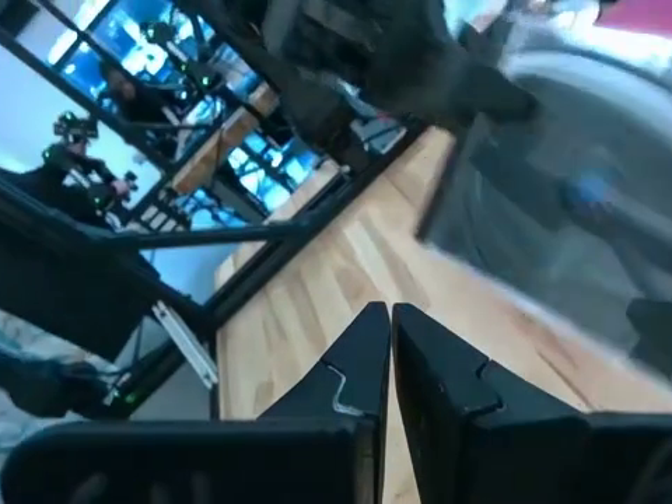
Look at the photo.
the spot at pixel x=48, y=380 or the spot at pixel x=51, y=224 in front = the spot at pixel x=51, y=224
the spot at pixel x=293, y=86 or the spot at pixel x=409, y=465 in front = the spot at pixel x=409, y=465
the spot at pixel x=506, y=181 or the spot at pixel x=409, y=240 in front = the spot at pixel x=506, y=181
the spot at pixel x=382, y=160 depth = 27 inches
